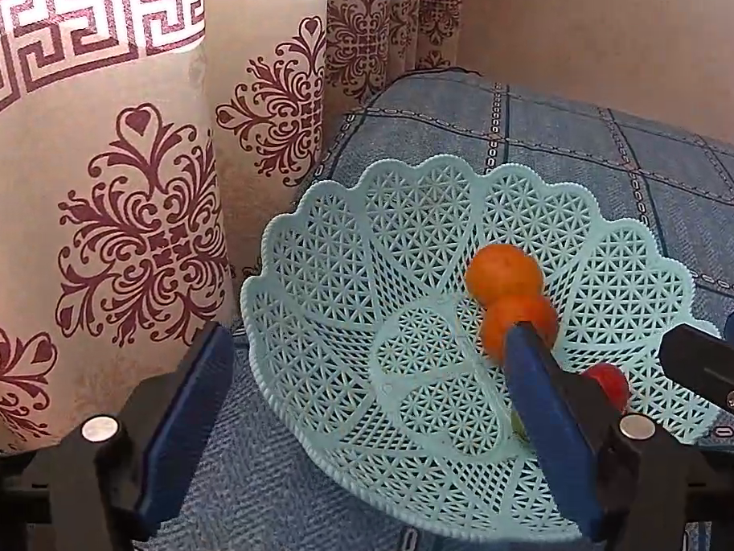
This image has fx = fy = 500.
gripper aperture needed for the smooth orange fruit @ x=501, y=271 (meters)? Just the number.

0.040

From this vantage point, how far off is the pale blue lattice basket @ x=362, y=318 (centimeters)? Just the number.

24.8

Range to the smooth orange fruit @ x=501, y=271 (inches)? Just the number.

9.7

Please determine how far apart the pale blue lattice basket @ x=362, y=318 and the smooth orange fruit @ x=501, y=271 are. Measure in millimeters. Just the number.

75

